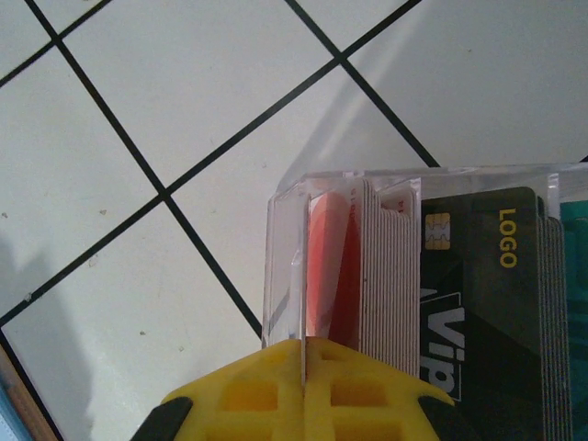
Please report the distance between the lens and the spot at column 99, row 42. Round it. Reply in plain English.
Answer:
Along the camera's viewing axis, the spot at column 99, row 42 is 18 cm out.
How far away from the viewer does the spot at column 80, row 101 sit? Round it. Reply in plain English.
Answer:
Measured from the camera, the spot at column 80, row 101 is 17 cm away.
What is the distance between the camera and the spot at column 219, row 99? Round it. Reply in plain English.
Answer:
Seen from the camera, the spot at column 219, row 99 lies at a depth of 17 cm.
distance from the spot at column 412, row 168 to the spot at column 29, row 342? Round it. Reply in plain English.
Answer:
The distance of the spot at column 412, row 168 from the spot at column 29, row 342 is about 19 cm.
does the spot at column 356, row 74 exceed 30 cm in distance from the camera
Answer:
no
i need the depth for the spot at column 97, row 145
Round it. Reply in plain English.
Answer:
From the viewpoint of this photo, the spot at column 97, row 145 is 17 cm away.
